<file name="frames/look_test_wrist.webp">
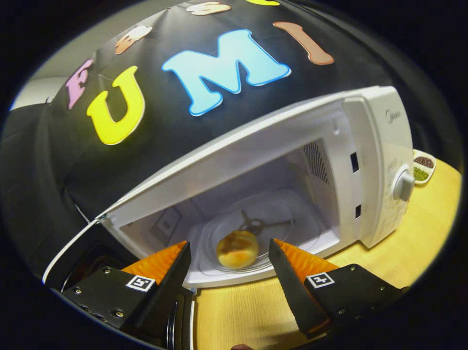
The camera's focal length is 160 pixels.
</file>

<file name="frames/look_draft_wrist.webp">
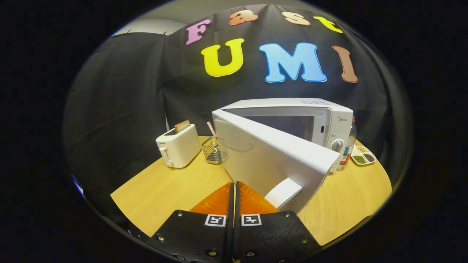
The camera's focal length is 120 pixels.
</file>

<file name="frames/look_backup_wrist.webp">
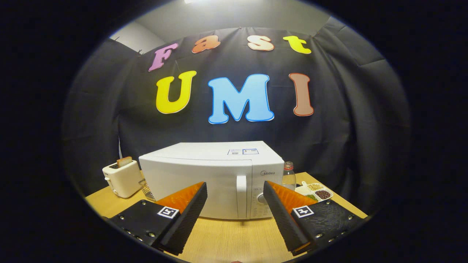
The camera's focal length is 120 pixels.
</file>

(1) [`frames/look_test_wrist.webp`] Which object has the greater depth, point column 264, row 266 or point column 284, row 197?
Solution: Point column 284, row 197
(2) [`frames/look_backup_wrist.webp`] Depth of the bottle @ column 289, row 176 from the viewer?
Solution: Approximately 27.6 cm
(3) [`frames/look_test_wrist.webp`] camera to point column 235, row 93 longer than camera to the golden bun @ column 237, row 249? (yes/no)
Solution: Yes
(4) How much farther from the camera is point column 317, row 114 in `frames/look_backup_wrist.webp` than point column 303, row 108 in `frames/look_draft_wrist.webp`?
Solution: 30.5 cm
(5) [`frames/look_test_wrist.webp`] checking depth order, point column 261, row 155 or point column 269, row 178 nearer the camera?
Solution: Point column 261, row 155
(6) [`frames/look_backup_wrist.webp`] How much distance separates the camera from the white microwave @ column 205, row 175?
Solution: Approximately 24.2 cm
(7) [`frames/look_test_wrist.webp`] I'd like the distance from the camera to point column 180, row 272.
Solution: Approximately 9.8 cm
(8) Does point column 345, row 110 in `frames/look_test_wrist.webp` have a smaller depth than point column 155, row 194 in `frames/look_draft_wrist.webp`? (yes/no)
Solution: Yes
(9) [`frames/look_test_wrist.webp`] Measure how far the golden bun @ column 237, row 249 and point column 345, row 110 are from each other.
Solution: Approximately 22.6 cm
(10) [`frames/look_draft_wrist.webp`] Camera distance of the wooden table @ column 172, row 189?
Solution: Approximately 33.2 cm
